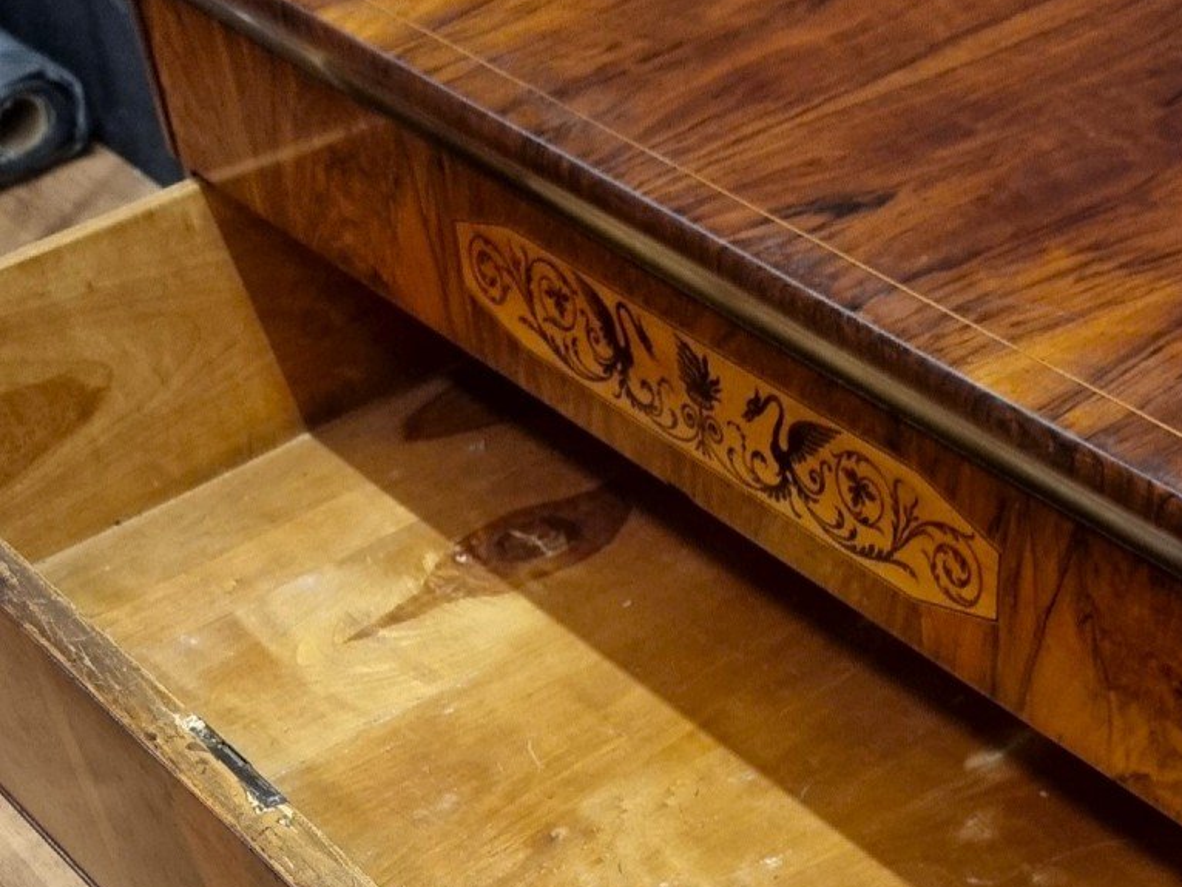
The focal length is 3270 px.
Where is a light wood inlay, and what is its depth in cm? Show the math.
Pixel: (733, 421)
Opposite edges: (455, 232), (997, 602)
Apparent size = √((997 - 455)² + (602 - 232)²) = 656 px
Actual size ≈ 30.0 cm
Distance = focal length · actual size / apparent size = 3270 · 30.0 / 656 = 149.5 cm
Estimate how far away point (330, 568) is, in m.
1.78
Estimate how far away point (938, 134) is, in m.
1.43
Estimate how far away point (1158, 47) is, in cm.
148.7
